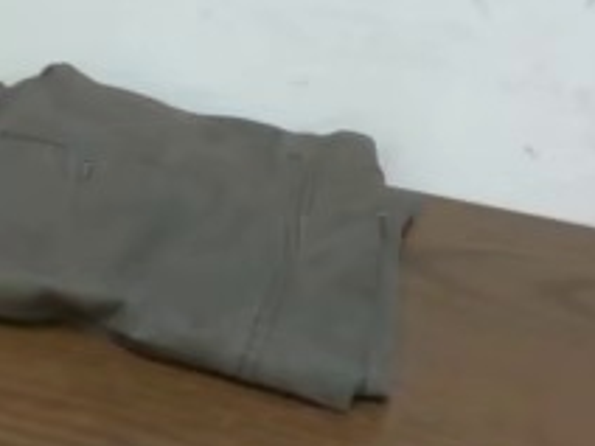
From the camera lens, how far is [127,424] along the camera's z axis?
36.8 centimetres

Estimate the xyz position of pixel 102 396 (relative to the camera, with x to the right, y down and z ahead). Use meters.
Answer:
(-0.083, 0.074, 0.383)

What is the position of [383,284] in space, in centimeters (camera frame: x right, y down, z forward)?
(4.2, 3.1, 45.3)

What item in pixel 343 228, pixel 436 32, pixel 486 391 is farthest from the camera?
pixel 436 32

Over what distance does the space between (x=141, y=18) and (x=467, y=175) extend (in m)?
0.233

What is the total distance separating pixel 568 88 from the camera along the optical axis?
0.564 m

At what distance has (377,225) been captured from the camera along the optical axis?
1.604 feet

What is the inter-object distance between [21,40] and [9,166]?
0.176 metres

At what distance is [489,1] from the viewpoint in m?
0.553

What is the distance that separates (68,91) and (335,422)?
29.9cm

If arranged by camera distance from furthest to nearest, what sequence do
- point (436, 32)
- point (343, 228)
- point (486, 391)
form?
point (436, 32), point (343, 228), point (486, 391)

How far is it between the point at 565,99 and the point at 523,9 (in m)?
0.060

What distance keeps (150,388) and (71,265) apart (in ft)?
0.246

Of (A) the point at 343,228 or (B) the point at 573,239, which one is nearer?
(A) the point at 343,228

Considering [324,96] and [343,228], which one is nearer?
[343,228]

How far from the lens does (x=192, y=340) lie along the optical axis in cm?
39.9

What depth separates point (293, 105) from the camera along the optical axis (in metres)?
0.604

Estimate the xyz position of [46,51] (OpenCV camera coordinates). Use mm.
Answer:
(-169, -114, 626)

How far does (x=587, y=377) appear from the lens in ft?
1.448

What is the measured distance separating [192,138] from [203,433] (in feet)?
0.760

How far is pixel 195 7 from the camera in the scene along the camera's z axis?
592 millimetres

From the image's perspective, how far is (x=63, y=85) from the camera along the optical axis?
0.581 m
